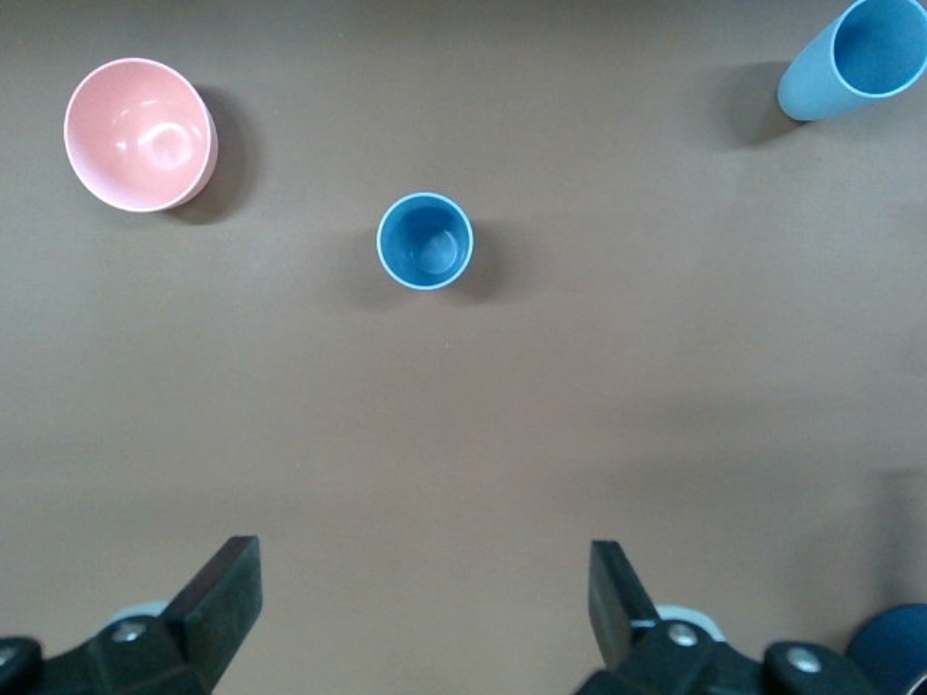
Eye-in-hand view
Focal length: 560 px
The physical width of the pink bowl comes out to 130 millimetres.
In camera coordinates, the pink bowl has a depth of 543 millimetres.
